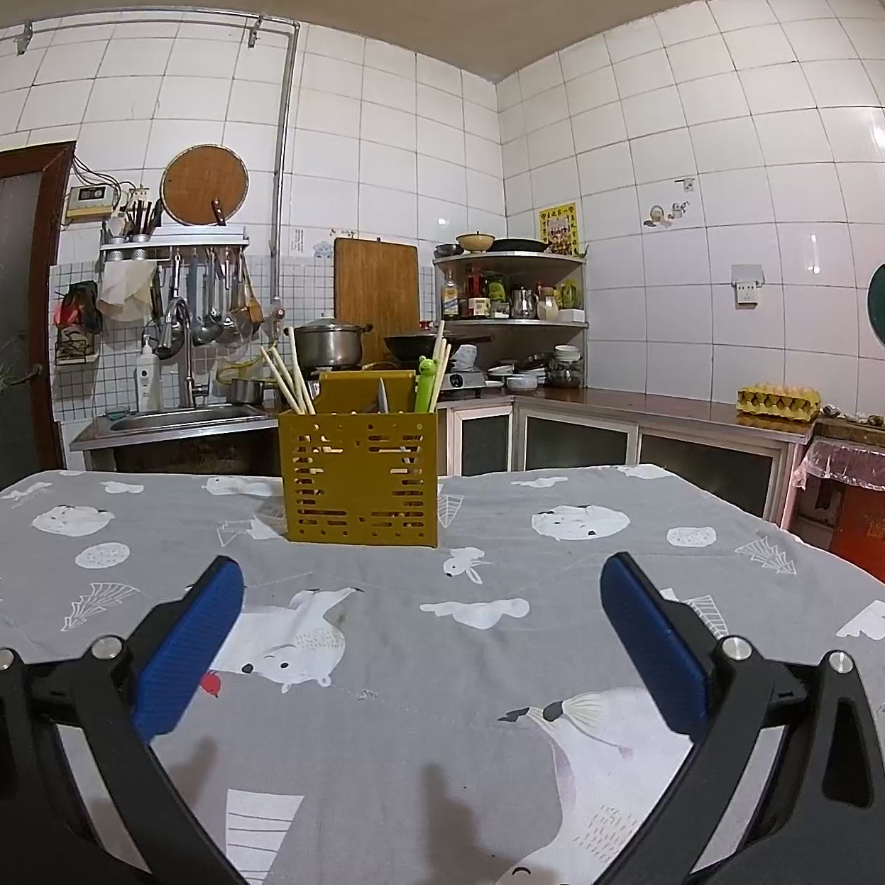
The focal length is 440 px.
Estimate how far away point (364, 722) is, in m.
0.191
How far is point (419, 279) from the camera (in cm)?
205.7
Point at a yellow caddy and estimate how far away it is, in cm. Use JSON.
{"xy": [358, 475], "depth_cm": 40.8}
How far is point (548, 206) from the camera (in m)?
2.075
